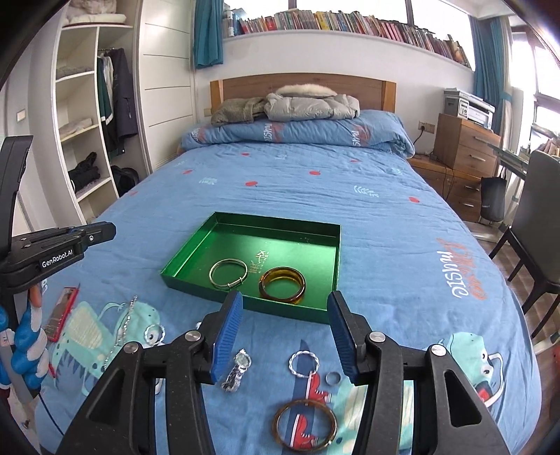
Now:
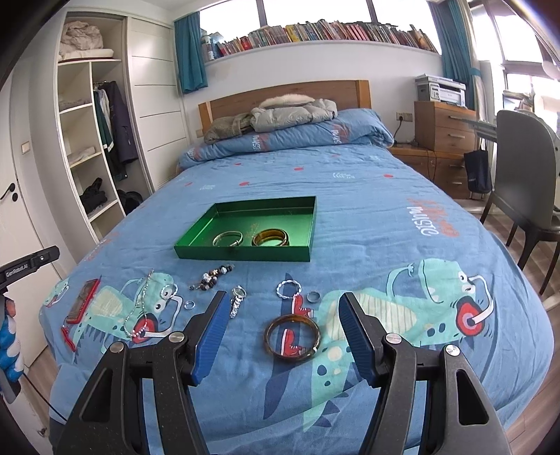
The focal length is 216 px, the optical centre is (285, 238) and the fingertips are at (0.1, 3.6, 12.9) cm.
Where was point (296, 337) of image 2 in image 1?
[309, 425]
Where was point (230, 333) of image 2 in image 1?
[232, 410]
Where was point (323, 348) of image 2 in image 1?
[337, 438]
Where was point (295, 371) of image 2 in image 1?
out of view
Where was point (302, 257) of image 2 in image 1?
[322, 319]
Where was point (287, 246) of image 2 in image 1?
[305, 303]
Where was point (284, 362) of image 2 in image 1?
[294, 451]
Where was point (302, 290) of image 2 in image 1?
[320, 366]
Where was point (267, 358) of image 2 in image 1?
[276, 446]
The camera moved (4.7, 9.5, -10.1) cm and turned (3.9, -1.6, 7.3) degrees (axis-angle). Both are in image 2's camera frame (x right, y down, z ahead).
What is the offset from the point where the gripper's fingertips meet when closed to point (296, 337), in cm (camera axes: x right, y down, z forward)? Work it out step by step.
In image 1: (309, 425)
Lens distortion: too large to triangulate
Estimated depth ≈ 26.7 cm
Right of the camera ≈ 1.5 cm
Down from the camera ≈ 13.2 cm
Offset = (right, down, depth) − fingertips = (1.5, 13.2, 26.7) − (0.1, 3.6, 12.9) = (1.4, 9.6, 13.8) cm
Between the fingers? no
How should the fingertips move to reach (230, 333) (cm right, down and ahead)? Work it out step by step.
In image 1: (232, 410)
Lens distortion: too large to triangulate
Estimated depth ≈ 28.5 cm
Right of the camera ≈ -7.9 cm
Down from the camera ≈ 13.7 cm
Offset = (right, down, depth) − fingertips = (-7.9, 13.7, 28.5) − (0.1, 3.6, 12.9) = (-8.0, 10.1, 15.6) cm
Between the fingers? no
